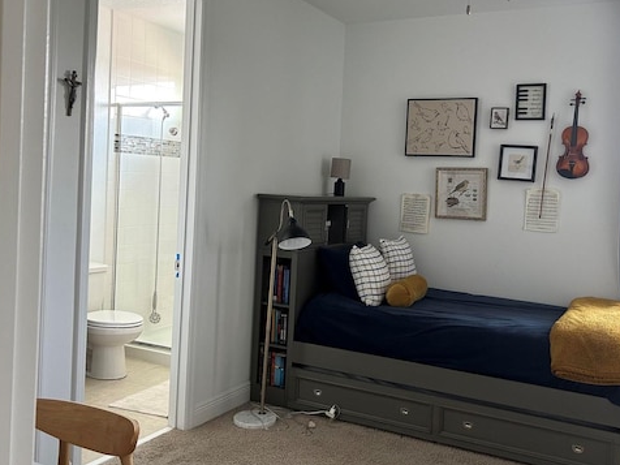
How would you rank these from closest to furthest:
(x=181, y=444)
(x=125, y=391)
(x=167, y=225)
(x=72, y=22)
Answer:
1. (x=72, y=22)
2. (x=181, y=444)
3. (x=125, y=391)
4. (x=167, y=225)

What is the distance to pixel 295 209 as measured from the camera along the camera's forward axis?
376cm

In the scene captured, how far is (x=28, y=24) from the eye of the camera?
1.68 feet

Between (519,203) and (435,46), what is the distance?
1274mm

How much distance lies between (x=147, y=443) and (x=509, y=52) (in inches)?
129

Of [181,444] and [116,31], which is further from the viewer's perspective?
[116,31]

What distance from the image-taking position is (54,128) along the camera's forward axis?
2.58 metres

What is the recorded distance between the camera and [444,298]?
404 cm

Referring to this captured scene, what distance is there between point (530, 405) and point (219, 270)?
5.96 ft

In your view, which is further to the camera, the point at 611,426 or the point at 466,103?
the point at 466,103

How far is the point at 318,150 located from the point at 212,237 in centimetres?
129

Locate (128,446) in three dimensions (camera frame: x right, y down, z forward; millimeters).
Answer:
(-408, 481, 1460)

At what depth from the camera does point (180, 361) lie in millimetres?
3487

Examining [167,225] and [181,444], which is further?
[167,225]

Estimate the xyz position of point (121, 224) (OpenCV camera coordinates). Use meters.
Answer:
(-1.40, -0.06, 4.76)

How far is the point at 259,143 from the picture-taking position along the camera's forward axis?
3.84 m

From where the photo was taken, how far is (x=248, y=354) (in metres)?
3.97

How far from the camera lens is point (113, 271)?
15.6 feet

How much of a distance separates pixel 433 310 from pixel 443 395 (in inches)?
19.2

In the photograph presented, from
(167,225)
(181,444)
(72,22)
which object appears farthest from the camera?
(167,225)

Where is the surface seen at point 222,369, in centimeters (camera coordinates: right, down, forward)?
(-51, 80, 374)

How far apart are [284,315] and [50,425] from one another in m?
2.34

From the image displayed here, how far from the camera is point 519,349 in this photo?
3.13 metres
